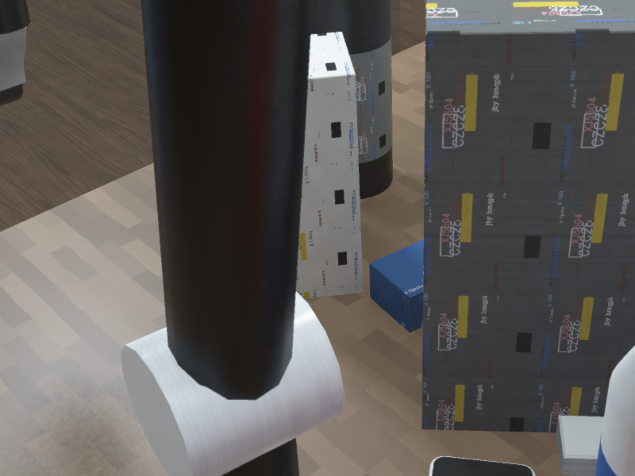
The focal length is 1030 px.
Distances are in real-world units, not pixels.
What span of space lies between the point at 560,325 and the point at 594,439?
0.09m

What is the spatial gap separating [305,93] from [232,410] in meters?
0.18

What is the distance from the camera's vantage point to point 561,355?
2.234ft

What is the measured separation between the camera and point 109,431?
2.453 ft

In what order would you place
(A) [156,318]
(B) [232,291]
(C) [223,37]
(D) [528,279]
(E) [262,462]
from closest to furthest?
(C) [223,37]
(B) [232,291]
(E) [262,462]
(D) [528,279]
(A) [156,318]

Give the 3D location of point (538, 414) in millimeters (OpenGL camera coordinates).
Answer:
(153, -122, -714)

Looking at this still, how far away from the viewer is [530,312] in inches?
26.04

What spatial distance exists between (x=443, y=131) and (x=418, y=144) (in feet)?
1.52

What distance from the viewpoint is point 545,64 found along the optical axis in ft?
1.83

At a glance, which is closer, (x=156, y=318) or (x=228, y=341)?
(x=228, y=341)

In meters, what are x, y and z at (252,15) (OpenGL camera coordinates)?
(-0.022, 0.076, -0.351)

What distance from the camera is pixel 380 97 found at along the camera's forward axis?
0.92 m

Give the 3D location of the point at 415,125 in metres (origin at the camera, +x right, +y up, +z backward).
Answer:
(0.102, 0.117, -1.080)

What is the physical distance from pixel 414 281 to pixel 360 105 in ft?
0.62

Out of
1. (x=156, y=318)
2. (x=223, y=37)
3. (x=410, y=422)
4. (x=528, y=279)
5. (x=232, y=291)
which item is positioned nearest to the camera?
(x=223, y=37)

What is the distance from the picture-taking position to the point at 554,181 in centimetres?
60.2

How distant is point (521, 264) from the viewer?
25.18 inches

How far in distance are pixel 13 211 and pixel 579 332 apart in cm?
200.9

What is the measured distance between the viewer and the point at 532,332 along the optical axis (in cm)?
67.1

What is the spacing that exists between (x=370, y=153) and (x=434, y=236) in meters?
0.33

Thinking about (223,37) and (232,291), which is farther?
(232,291)

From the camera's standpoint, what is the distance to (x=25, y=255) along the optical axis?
3.052 ft
